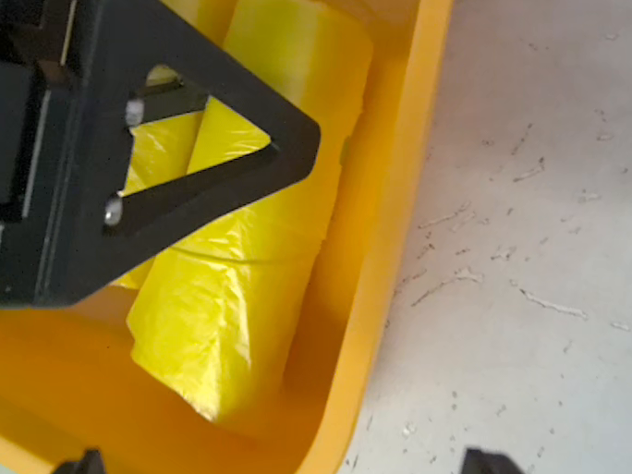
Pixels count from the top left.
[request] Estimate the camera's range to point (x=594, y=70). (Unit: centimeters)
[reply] 21.3 cm.
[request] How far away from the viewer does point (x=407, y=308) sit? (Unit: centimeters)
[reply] 23.2 cm.
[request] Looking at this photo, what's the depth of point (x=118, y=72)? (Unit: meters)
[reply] 0.134 m.
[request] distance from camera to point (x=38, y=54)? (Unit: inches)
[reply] 5.1 in.
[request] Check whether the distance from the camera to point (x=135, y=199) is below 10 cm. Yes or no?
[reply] No.
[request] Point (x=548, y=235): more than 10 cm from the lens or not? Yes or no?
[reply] Yes.
